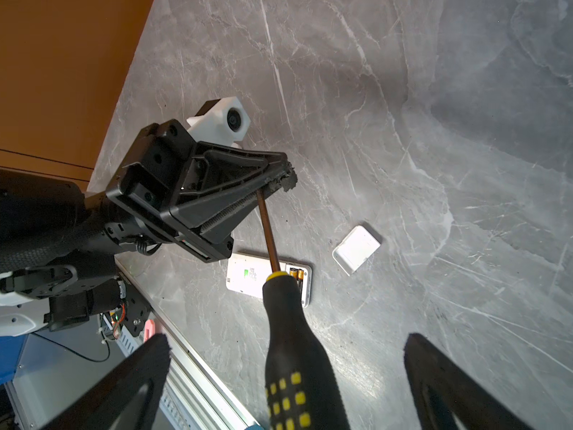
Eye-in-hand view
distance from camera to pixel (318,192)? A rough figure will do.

About 35 cm.

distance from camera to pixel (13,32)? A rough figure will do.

About 45 cm.

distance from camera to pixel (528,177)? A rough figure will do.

About 25 cm.

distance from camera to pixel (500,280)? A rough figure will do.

About 26 cm.

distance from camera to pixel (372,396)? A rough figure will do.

About 30 cm.

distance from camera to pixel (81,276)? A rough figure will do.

About 22 cm.

